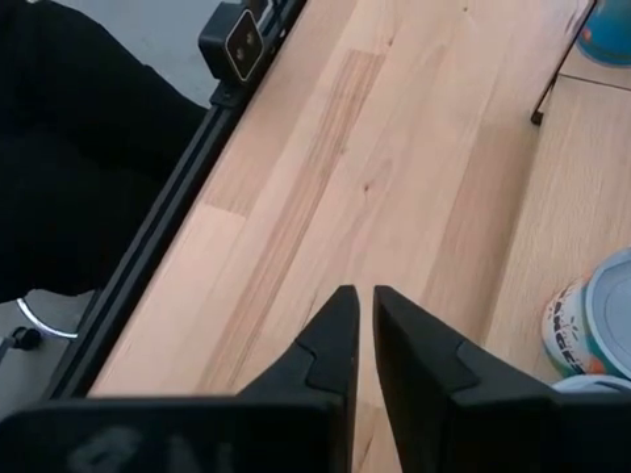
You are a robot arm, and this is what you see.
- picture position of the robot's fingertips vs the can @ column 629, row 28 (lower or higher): Lower
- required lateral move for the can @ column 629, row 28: Right
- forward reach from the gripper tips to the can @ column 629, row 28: 24.7 centimeters
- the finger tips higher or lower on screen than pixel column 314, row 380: Higher
